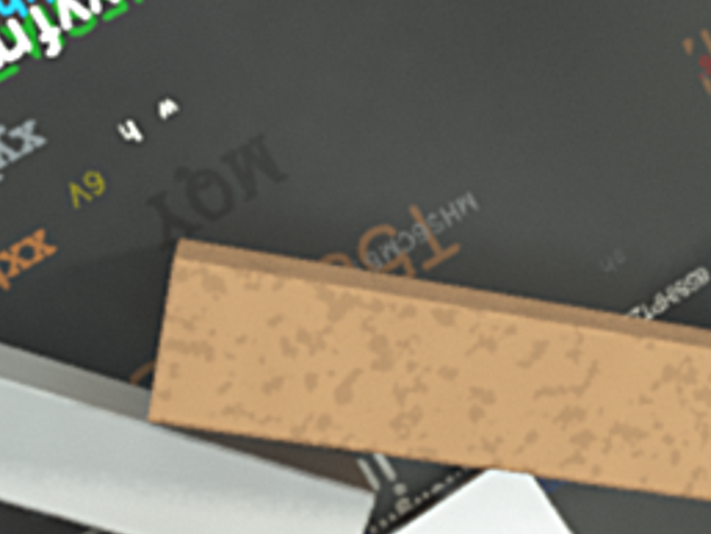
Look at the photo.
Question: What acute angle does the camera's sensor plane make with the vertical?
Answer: around 82 degrees

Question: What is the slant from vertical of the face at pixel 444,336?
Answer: around 90 degrees

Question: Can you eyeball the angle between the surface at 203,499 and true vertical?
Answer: around 90 degrees

